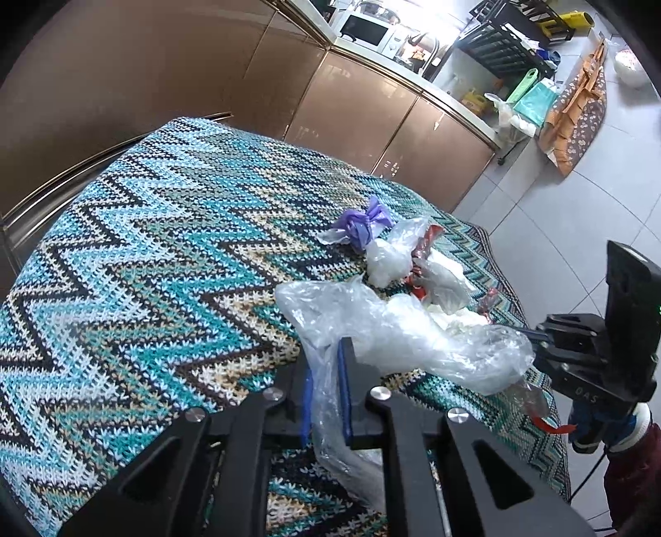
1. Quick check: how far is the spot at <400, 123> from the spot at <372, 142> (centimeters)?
15.9 cm
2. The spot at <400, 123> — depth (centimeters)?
92.3 cm
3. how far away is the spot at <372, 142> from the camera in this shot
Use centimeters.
100.8 cm
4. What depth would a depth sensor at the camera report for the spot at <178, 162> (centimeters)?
19.3 cm
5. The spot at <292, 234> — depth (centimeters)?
19.6 cm
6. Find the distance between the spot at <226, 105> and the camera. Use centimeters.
45.1 cm
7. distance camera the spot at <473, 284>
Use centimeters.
30.6 cm
